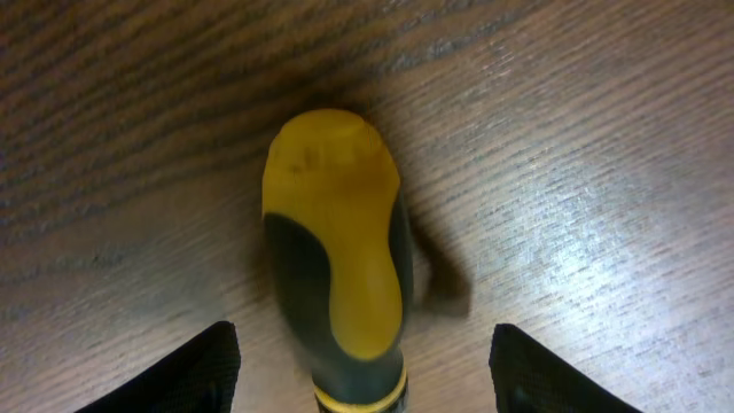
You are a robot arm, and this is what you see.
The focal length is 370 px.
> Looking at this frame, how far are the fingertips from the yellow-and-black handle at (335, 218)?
4 cm.
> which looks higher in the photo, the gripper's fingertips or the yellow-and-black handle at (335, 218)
The yellow-and-black handle at (335, 218).
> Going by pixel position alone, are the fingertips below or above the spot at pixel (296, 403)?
Above.
